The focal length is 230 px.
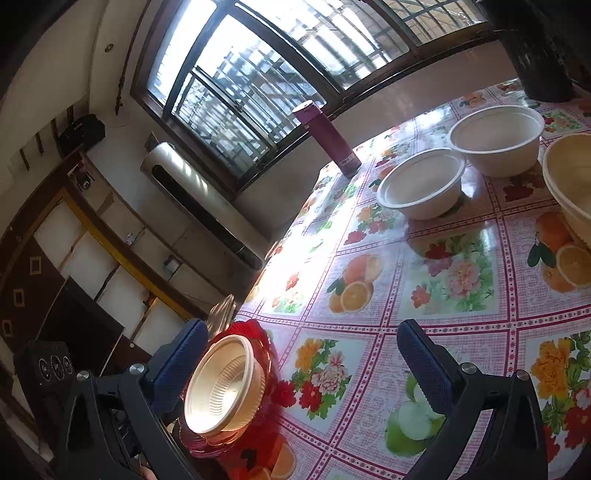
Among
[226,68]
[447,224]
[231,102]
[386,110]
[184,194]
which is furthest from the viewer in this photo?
[184,194]

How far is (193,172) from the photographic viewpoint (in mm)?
1710

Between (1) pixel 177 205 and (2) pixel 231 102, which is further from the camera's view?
(1) pixel 177 205

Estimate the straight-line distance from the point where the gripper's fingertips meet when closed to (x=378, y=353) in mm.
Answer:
100

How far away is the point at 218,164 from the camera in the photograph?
1948 millimetres

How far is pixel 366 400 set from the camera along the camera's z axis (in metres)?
0.155

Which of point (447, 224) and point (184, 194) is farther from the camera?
point (184, 194)

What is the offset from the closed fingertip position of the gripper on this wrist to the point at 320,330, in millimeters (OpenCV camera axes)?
(21, 52, 127)

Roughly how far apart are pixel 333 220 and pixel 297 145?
3.876 ft

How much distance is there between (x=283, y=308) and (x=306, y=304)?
4.9cm

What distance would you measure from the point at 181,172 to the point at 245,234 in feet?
2.605

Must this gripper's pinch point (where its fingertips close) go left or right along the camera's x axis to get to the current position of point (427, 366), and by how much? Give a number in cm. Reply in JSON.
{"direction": "right", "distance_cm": 4.9}

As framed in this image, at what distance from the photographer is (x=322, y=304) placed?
0.288 metres

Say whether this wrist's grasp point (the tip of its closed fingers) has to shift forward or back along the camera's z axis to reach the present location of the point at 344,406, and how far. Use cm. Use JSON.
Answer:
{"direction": "forward", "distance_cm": 3.3}

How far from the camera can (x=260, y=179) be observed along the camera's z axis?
175.9cm

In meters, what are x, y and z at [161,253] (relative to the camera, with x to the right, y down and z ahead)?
(-1.233, -0.013, 1.730)

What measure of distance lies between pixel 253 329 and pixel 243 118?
168.9 centimetres

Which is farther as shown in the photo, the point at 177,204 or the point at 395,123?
the point at 177,204

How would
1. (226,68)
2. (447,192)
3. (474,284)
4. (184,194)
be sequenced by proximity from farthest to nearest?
(184,194) > (226,68) > (447,192) > (474,284)

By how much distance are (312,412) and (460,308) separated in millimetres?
161

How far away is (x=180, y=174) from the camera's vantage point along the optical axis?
1.611m

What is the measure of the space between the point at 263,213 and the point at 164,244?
0.942 m

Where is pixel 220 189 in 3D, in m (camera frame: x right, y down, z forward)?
(-0.760, -0.608, 1.978)

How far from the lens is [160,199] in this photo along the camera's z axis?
1724mm

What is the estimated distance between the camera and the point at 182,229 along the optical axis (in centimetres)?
185.1

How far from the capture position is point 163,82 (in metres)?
1.395

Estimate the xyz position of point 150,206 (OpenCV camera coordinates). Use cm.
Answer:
(-133.9, -42.2, 166.7)
